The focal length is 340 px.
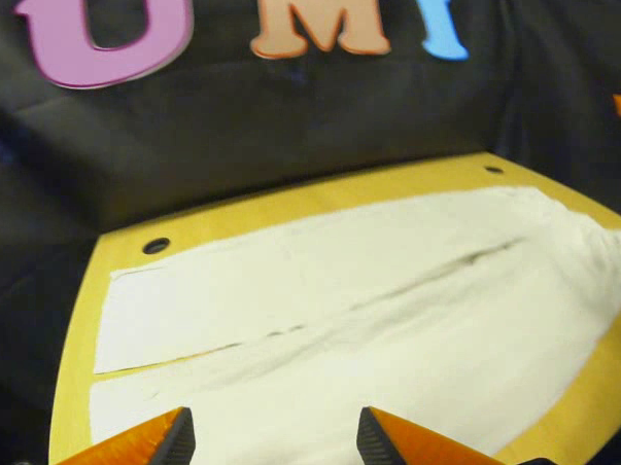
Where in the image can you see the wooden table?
(606, 414)

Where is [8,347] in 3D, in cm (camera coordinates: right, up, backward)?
(-64.4, -25.4, -44.1)

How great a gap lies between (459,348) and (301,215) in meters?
0.360

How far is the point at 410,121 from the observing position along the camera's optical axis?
71.2 centimetres

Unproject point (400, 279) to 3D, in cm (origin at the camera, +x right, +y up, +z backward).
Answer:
(10.6, -6.0, -37.3)

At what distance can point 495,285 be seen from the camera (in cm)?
34.5

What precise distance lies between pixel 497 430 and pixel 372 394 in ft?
0.386

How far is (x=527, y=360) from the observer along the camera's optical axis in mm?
242

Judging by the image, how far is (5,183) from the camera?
1.327ft

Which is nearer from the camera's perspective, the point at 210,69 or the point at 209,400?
the point at 209,400

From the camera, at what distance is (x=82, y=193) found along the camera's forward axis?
522 mm

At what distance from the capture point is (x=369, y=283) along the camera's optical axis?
37.0cm

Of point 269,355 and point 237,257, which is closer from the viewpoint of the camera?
point 269,355

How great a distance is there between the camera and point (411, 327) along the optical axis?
30.2 cm

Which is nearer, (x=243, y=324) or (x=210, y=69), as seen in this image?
(x=243, y=324)

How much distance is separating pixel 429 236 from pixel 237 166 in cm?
39.4

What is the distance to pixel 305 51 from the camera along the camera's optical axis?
1.820 ft

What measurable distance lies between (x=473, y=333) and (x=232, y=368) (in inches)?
9.41
